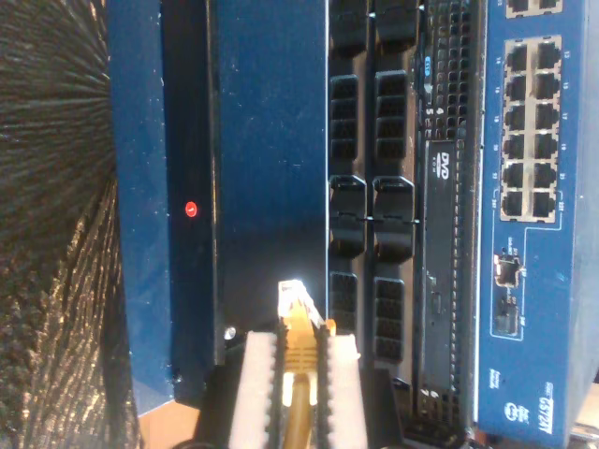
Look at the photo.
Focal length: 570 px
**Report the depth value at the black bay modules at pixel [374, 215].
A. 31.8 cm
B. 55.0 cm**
A. 31.8 cm

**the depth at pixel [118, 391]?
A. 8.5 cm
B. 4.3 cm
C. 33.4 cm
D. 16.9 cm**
C. 33.4 cm

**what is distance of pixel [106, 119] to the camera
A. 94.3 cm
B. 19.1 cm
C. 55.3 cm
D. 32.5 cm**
D. 32.5 cm

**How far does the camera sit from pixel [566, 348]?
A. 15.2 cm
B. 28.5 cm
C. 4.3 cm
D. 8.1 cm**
B. 28.5 cm

